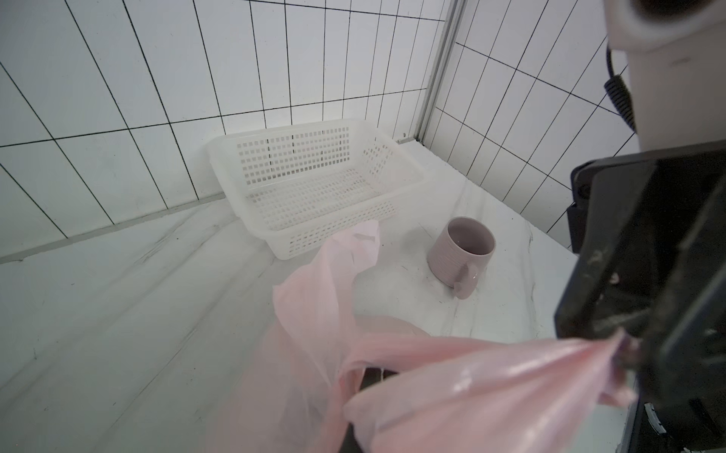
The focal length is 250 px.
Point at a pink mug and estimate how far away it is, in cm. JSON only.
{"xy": [475, 242], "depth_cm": 47.8}
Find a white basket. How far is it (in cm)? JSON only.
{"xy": [314, 178], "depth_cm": 59.7}
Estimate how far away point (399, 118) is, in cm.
78.5
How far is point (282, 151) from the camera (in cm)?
53.8
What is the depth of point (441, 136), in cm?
83.9
